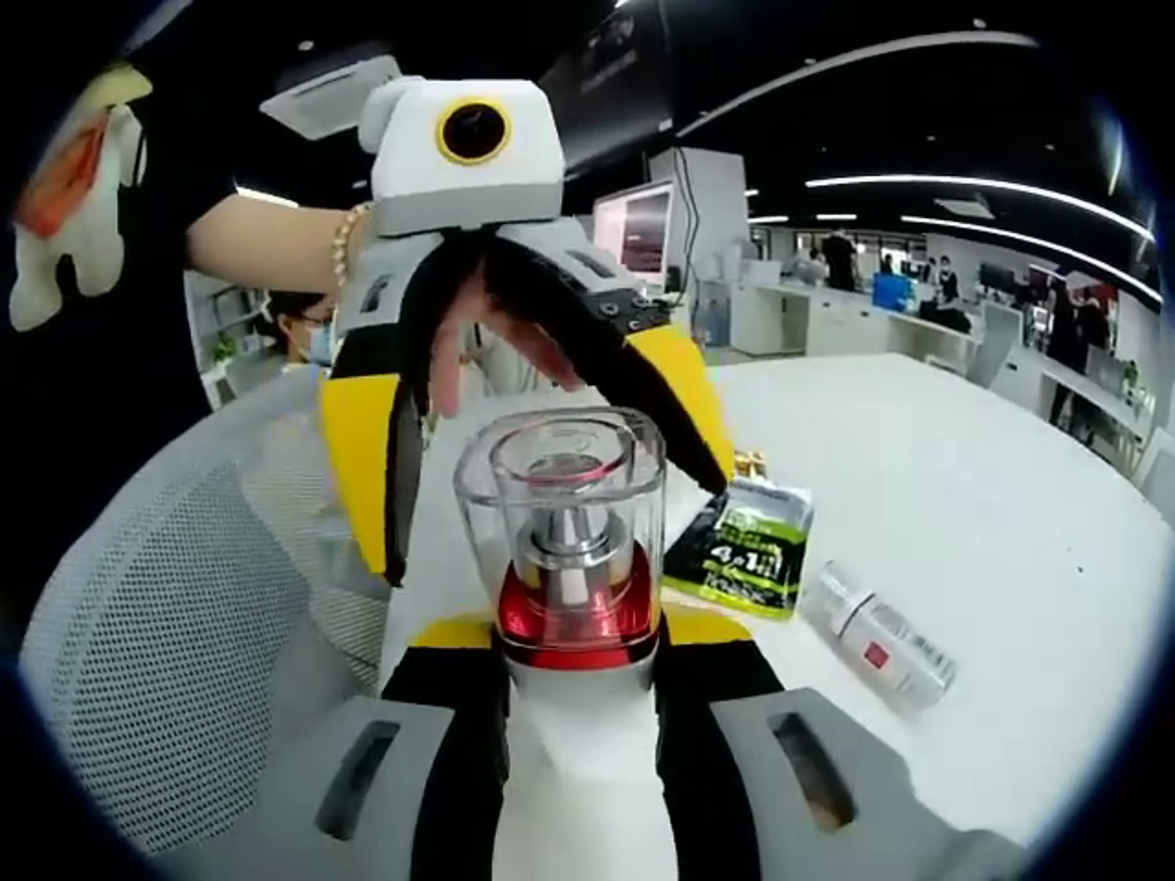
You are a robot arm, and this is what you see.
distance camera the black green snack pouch 26.4 cm
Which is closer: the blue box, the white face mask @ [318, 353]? the white face mask
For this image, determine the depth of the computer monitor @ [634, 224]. 74.6 cm
